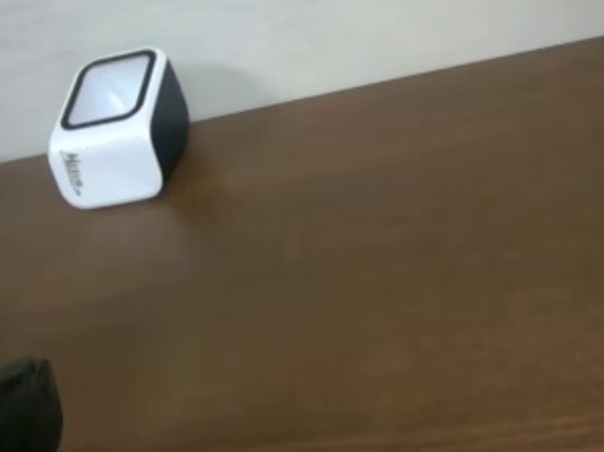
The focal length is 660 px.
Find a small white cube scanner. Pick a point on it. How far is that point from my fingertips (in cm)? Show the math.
Where the fingertips would meet: at (373, 393), depth ≈ 9.5 cm
Small white cube scanner: at (118, 140), depth ≈ 51.0 cm
Forward = object depth - fingertip depth = 51.0 - 9.5 = 41.5 cm
Right of the fingertips ≈ -19.9 cm
Down from the fingertips ≈ -4.3 cm
Straight-line distance = √(forward² + right² + down²) = √(41.5² + (-19.9)² + (-4.3)²) = 46.2 cm
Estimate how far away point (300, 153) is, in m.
0.541
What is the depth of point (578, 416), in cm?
27.5
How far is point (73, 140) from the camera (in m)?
0.518
